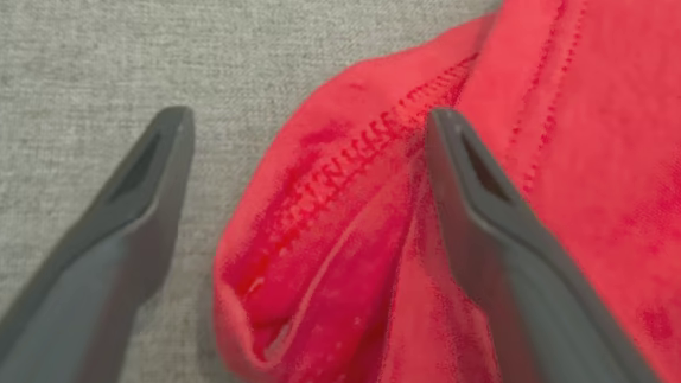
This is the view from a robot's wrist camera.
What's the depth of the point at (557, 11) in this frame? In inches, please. It's 4.9 in away.
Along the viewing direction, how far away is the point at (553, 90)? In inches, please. 4.6 in, roughly.
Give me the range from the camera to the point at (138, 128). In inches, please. The point at (138, 128) sits about 4.3 in away.
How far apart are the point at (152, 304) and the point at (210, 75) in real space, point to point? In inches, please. About 1.9 in, straight-line.
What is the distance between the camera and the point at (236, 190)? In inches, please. The depth is 4.3 in.
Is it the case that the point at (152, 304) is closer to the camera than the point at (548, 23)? yes
